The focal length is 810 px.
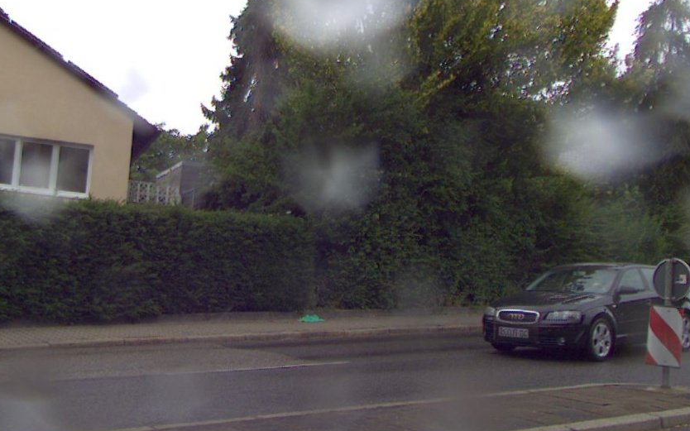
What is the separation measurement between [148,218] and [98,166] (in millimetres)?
7926

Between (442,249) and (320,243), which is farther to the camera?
(442,249)

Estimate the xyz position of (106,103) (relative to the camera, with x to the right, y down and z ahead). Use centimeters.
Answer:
(-680, -309, 2258)

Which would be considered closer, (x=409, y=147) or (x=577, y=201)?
(x=409, y=147)

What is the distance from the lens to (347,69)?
18.8 metres

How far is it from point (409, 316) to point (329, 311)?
1.67 meters

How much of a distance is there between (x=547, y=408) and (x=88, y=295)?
8.60 metres

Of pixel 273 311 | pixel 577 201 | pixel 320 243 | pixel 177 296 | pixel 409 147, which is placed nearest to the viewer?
pixel 177 296

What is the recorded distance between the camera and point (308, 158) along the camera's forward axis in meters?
18.3

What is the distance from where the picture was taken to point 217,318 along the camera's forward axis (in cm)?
1556

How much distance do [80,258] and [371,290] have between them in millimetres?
7305

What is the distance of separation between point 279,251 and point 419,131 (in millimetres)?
5142

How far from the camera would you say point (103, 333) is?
12.6m

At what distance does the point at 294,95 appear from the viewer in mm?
19622

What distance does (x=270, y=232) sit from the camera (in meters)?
17.1

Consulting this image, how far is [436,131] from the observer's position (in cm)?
2050

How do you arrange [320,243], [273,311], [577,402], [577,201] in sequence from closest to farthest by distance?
1. [577,402]
2. [273,311]
3. [320,243]
4. [577,201]

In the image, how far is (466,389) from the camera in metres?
8.34

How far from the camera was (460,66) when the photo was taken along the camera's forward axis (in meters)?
20.9

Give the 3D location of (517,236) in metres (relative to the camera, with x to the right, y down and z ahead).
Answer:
(4.45, 0.54, 22.81)

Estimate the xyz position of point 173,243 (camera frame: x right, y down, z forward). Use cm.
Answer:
(-334, 53, 1556)

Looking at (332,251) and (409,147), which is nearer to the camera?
(332,251)

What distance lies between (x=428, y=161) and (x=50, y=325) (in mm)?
10800
